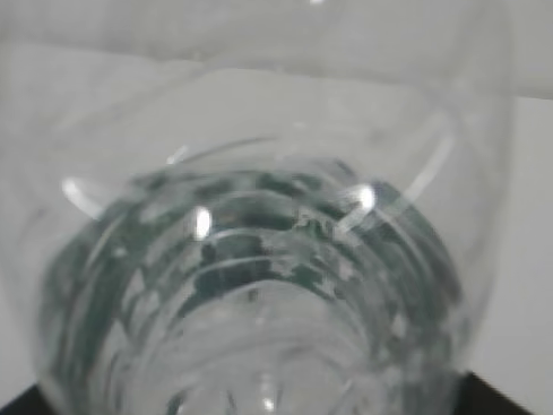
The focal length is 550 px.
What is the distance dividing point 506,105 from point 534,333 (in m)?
0.237

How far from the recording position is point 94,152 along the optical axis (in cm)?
38.1

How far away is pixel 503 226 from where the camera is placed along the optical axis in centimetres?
33.3

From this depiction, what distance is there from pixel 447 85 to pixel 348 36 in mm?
90

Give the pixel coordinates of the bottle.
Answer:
(245, 182)

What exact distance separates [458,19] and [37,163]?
0.332m

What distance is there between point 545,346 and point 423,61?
267 mm

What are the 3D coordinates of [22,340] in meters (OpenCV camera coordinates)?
(-0.118, 0.062, 0.255)

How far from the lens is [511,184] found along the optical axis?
368 mm

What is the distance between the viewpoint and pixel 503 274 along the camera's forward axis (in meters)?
0.301

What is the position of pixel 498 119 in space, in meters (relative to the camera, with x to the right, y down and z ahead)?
(0.170, -0.068, 0.434)

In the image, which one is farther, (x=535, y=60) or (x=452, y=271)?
(x=535, y=60)

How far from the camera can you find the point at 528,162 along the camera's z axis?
0.390 m

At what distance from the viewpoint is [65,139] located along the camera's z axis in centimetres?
39.1

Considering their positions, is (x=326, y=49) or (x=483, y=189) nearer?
(x=483, y=189)

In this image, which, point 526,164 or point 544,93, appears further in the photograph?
point 544,93

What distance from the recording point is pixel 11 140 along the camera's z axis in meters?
0.387

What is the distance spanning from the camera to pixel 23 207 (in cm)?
32.9
